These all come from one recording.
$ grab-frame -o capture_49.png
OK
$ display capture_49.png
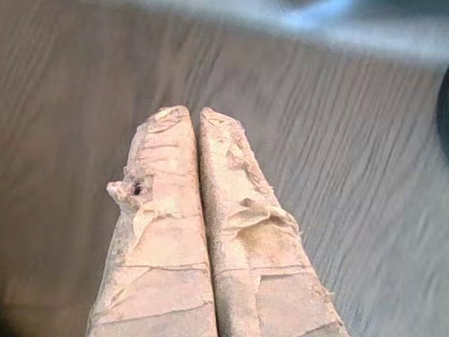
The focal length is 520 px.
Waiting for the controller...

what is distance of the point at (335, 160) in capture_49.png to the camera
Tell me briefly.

The point at (335, 160) in capture_49.png sits about 0.587 m away.

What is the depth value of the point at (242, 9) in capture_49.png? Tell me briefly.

About 0.540 m.

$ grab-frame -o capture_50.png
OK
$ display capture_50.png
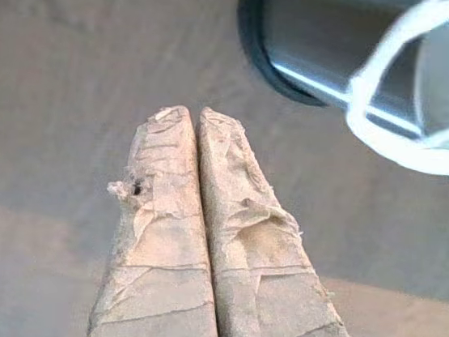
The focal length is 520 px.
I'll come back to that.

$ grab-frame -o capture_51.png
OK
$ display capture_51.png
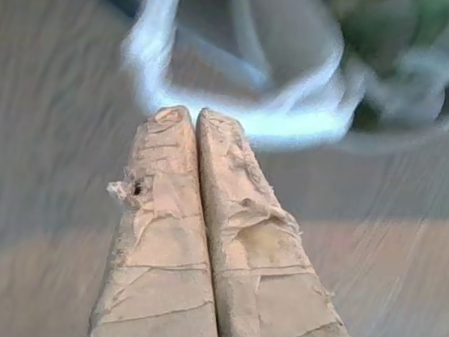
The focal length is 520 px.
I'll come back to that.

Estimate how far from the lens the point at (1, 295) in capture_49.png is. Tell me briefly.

The camera is 0.637 m from the point at (1, 295) in capture_49.png.

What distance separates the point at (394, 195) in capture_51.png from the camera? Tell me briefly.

I'd say 0.709 m.

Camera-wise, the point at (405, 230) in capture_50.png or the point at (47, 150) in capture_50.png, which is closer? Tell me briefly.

The point at (47, 150) in capture_50.png.

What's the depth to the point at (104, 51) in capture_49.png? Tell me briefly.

0.550 m.

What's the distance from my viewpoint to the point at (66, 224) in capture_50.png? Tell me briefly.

About 0.647 m.

